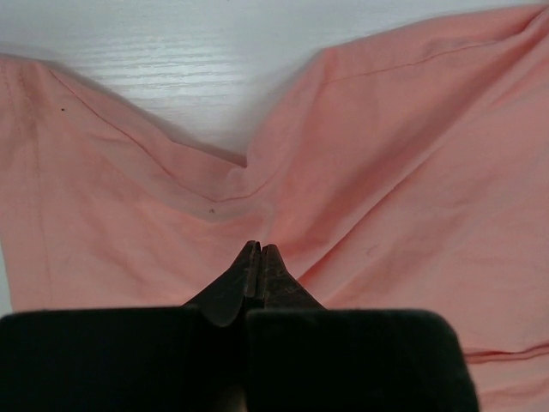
- Tell which is farther away: pixel <328, 61> or pixel <159, 219>.
- pixel <159, 219>
- Tell which is farther away: pixel <24, 221> or pixel <64, 93>.
- pixel <24, 221>
- Looking at this photo, what's the depth of pixel <25, 116>?
- 16.9 centimeters
